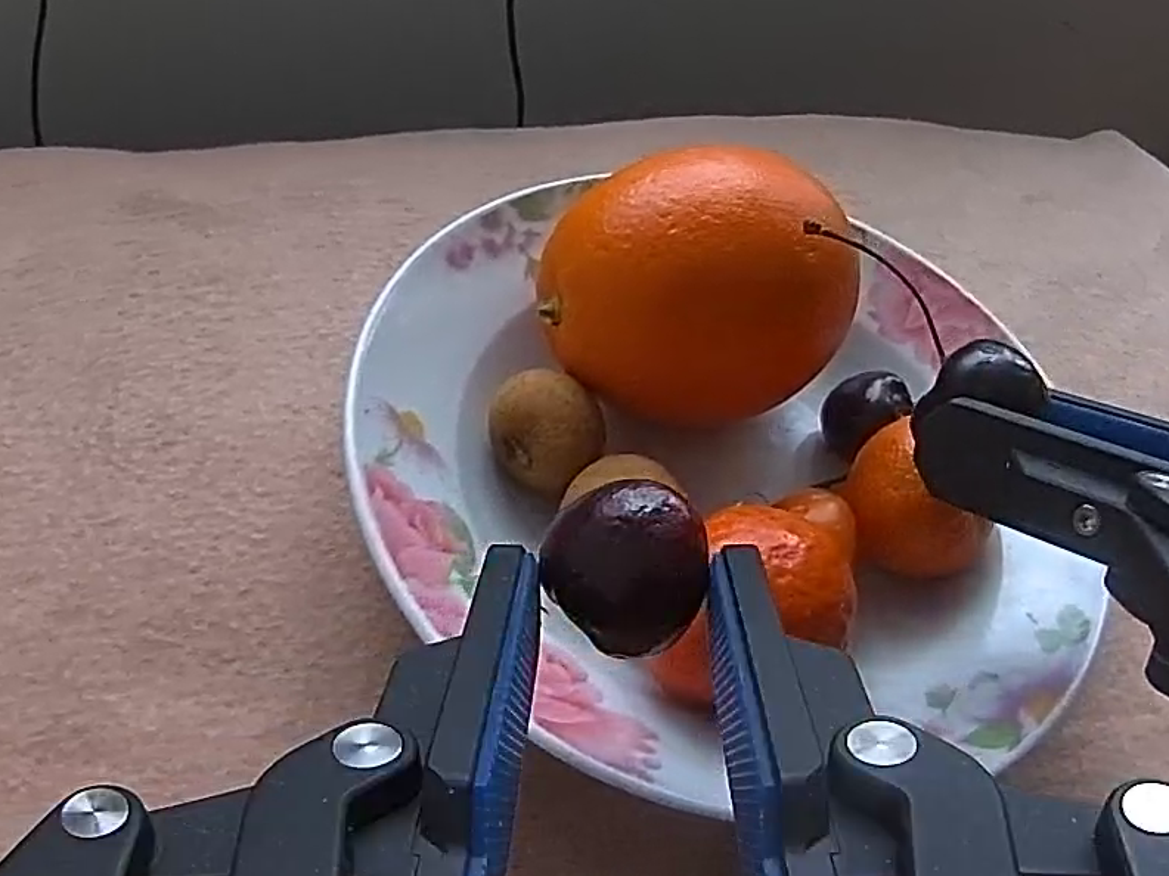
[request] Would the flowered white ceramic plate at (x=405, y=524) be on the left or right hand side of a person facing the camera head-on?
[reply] right
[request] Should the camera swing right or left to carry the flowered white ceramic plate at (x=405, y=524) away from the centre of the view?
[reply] right
